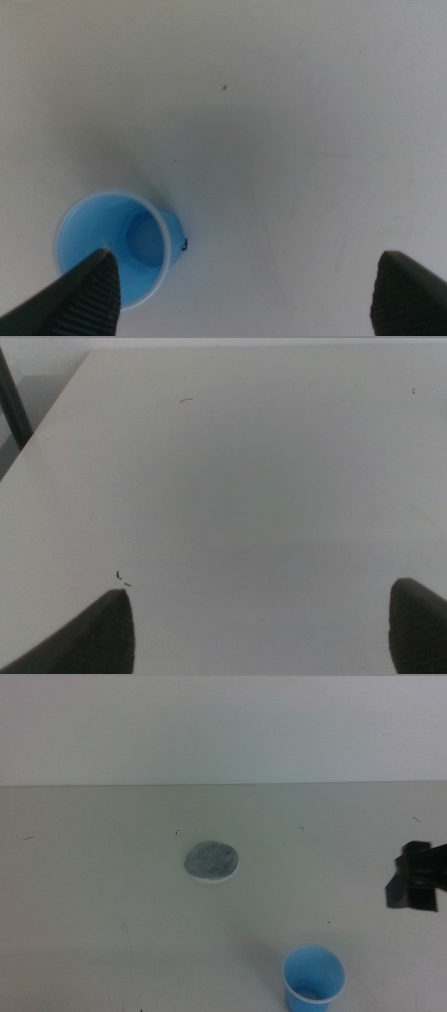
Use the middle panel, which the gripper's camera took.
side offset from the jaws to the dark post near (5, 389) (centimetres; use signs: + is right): -22.4
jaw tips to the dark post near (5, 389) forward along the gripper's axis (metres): 0.296
